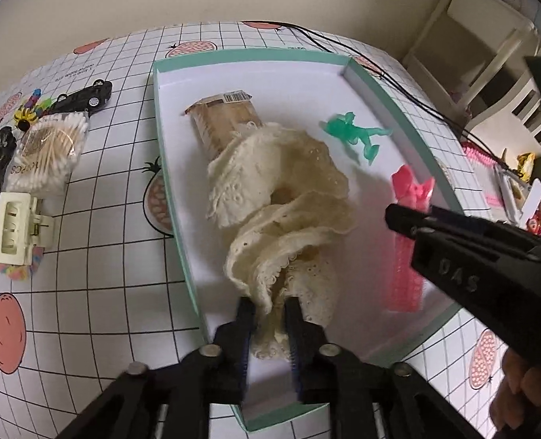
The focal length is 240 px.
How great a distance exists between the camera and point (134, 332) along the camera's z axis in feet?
0.382

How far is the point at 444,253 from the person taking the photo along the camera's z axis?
68mm

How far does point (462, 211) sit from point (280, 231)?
18.0 centimetres

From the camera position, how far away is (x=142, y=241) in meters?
0.140

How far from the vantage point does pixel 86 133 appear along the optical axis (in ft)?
0.546

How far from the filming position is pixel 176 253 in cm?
14.1

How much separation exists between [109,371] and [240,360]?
0.102m

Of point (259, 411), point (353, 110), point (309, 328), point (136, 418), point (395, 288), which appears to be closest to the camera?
point (136, 418)

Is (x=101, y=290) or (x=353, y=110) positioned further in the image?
(x=353, y=110)

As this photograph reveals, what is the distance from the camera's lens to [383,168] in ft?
0.673

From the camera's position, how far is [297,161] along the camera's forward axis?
5.25 inches

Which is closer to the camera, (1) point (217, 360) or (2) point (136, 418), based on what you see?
(2) point (136, 418)

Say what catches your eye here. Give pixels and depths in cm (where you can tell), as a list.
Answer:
- black toy car [85,95]: 15.6 cm
- cotton-swab pack [48,149]
- cream lace scrunchie [280,195]
- brown packet [224,121]: 15.7 cm

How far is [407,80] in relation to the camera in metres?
0.326

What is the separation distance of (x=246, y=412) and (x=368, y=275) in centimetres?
12.1

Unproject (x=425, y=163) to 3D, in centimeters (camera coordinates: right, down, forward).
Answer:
(15.2, -5.9, 20.1)

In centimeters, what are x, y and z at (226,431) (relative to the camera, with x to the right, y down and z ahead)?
(-2.6, 12.3, 10.1)

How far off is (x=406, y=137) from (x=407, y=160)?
0.081 ft
